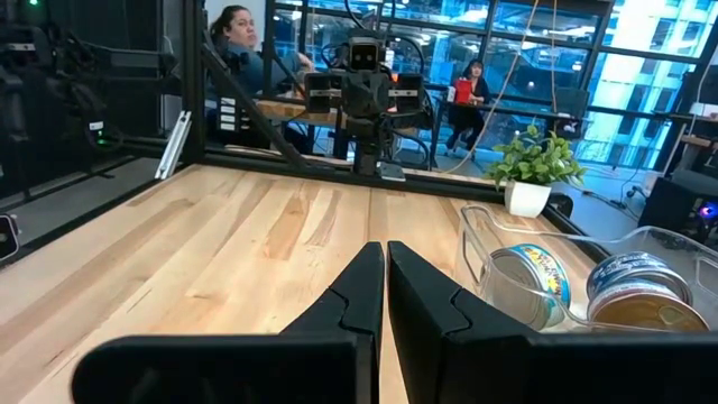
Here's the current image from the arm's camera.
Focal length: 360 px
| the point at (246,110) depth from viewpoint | 0.72 m |
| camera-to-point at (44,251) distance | 0.40 m |
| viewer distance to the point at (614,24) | 4.09 m |
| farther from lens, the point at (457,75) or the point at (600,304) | the point at (457,75) |
